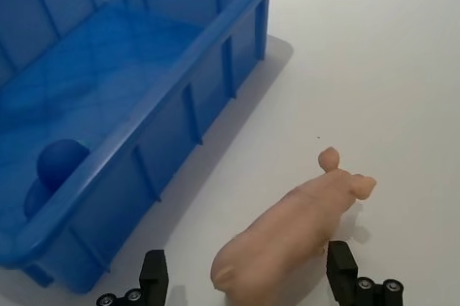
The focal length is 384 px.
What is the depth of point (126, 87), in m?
0.283
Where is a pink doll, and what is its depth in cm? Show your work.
Position in the image: (291, 223)
Opposite edges: (265, 211), (312, 258)
Size in pixels = √((312 - 265)² + (258 - 211)²) = 66 px
Real size ≈ 2.8 cm
Depth = focal length × real size / size in pixels = 384 × 2.8 / 66 = 16.3 cm
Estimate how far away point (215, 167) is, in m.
0.239
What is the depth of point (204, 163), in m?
0.241
